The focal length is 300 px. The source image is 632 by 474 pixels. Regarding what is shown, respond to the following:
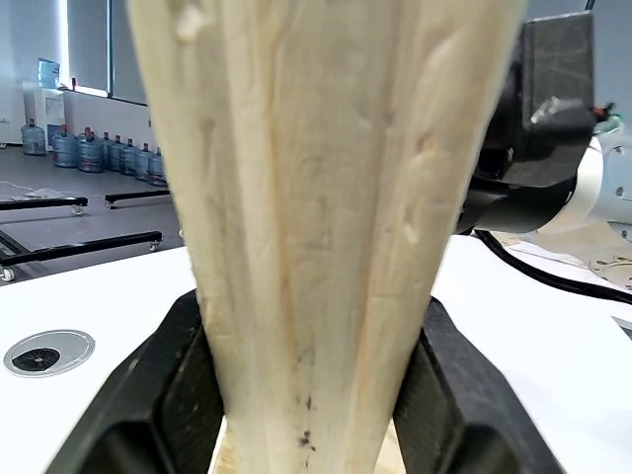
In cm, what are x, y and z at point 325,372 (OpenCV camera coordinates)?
(0.2, 2.4, 6.2)

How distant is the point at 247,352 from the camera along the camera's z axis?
0.061 metres

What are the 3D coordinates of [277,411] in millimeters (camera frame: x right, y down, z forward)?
(-9, 34, 68)

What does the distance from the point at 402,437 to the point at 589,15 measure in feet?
0.379

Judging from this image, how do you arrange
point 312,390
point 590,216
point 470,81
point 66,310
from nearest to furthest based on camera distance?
point 470,81
point 312,390
point 590,216
point 66,310

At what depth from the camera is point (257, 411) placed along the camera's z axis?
0.226 ft

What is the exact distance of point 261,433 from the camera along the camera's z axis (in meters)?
0.072

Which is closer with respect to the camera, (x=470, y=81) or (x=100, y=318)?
(x=470, y=81)

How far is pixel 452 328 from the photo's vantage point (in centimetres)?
6.3

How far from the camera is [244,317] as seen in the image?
5.7 centimetres

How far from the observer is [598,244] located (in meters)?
0.191

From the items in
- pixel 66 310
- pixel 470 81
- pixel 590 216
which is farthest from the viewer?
pixel 66 310

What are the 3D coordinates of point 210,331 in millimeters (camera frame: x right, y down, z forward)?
(-21, 15, 60)

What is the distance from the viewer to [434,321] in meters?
0.064

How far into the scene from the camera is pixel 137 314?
0.303m

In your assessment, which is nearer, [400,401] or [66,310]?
[400,401]

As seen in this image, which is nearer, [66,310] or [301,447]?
[301,447]

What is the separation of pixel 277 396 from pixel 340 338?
2.1 cm

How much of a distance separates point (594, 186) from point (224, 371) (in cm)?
20.8

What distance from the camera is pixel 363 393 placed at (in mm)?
64

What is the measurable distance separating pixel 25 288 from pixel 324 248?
380mm

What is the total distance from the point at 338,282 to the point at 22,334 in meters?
0.317
